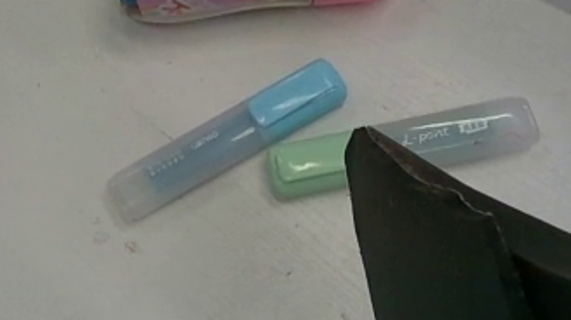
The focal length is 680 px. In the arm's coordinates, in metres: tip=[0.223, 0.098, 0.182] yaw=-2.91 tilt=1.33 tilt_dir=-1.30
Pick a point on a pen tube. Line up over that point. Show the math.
Pen tube: at (315, 91)
Spot straight below the gripper: (231, 266)
Error right in the picture ≈ 0.041 m
Error up in the picture ≈ 0.075 m
Picture right, in the arm's axes = (cos(yaw), sin(yaw)) = (cos(-2.91), sin(-2.91)) = (-0.973, -0.230)
Picture up, in the arm's axes = (-sin(yaw), cos(yaw)) = (0.230, -0.973)
Move = error right · picture right + error up · picture up = 0.041 · (-0.973, -0.230) + 0.075 · (0.230, -0.973) = (-0.023, -0.082) m
New position = tip + move = (0.223, 0.098) + (-0.023, -0.082) = (0.200, 0.016) m
Distance to move = √((-0.023)² + (-0.082)²) = 0.085 m
Lined up before moving (within 0.02 m)? 0.085 ≥ 0.02, so no
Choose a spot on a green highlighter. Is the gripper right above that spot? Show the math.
Green highlighter: at (497, 127)
Spot straight below the gripper: (231, 266)
Error right in the picture ≈ 0.118 m
Error up in the picture ≈ 0.055 m
Picture right, in the arm's axes = (cos(yaw), sin(yaw)) = (cos(-2.91), sin(-2.91)) = (-0.973, -0.230)
Picture up, in the arm's axes = (-sin(yaw), cos(yaw)) = (0.230, -0.973)
Move = error right · picture right + error up · picture up = 0.118 · (-0.973, -0.230) + 0.055 · (0.230, -0.973) = (-0.102, -0.081) m
New position = tip + move = (0.223, 0.098) + (-0.102, -0.081) = (0.121, 0.017) m
Distance to move = √((-0.102)² + (-0.081)²) = 0.130 m
Lined up (within 0.02 m)? 0.130 ≥ 0.02, so no
